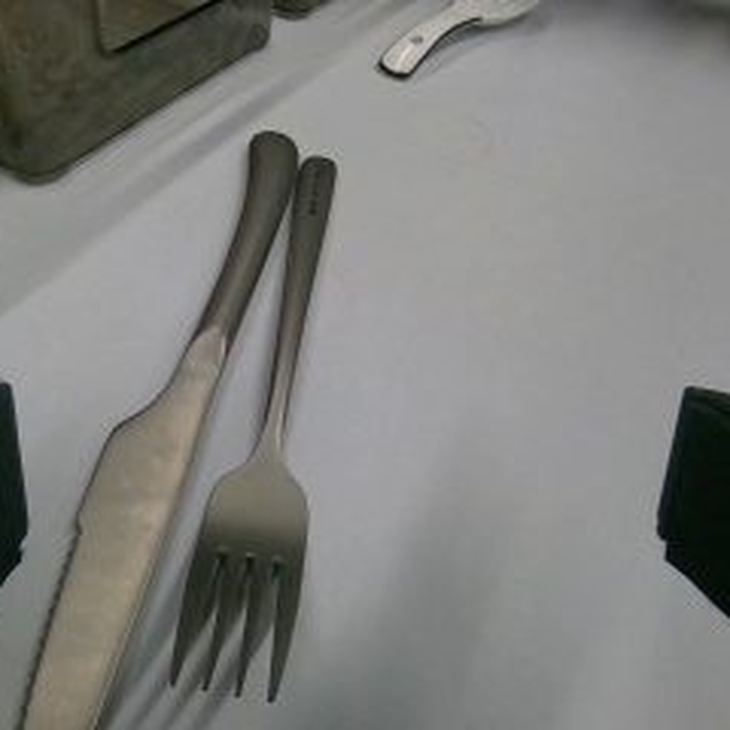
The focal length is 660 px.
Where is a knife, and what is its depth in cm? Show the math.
Position in the image: (138, 482)
Edge pixels: (127, 422), (193, 446)
Apparent size = √((193 - 127)² + (446 - 422)²) = 70 px
True size ≈ 1.7 cm
Distance from the camera = focal length × true size / apparent size = 660 × 1.7 / 70 = 16.0 cm
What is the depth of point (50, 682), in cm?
12.2
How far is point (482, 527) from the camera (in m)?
0.156
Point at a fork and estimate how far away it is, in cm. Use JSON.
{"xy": [247, 549], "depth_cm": 14.4}
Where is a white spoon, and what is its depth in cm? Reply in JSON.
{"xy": [403, 53], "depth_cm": 29.7}
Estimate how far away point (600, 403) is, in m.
0.184
